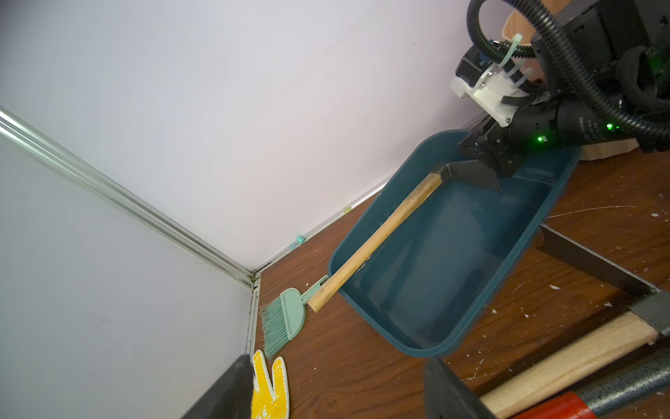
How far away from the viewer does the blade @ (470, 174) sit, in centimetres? ~40.5 cm
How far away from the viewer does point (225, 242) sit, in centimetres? ~65.1 cm
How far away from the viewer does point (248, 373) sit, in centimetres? ~8.6 cm
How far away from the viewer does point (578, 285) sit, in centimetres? ~27.4 cm
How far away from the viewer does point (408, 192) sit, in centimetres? ~48.9 cm
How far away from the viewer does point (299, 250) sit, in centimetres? ~64.0 cm
